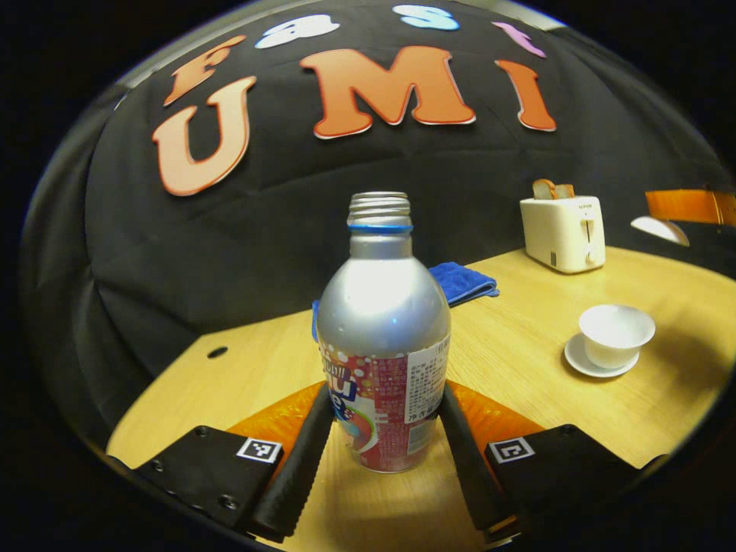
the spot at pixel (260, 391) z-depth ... 11 inches
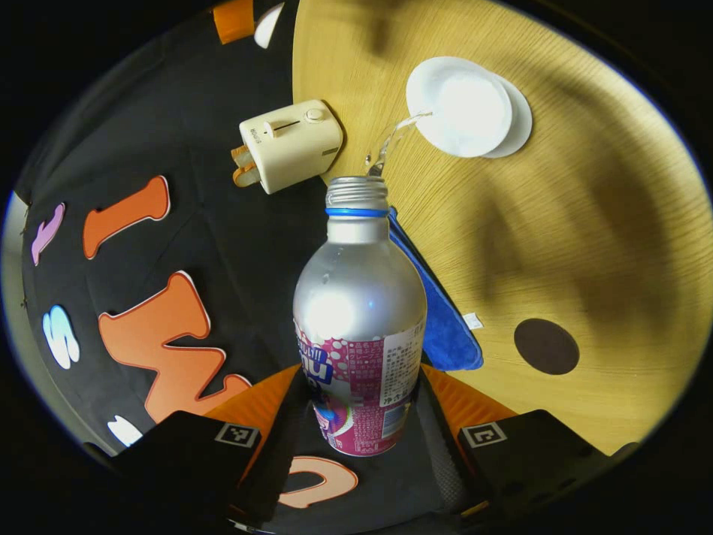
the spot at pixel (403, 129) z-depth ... 9 inches
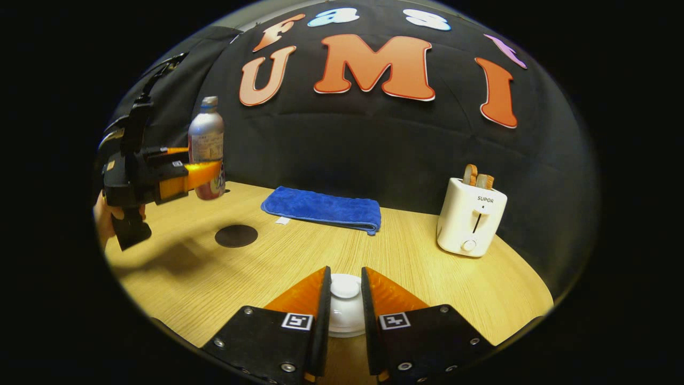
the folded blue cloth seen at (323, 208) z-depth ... 18 inches
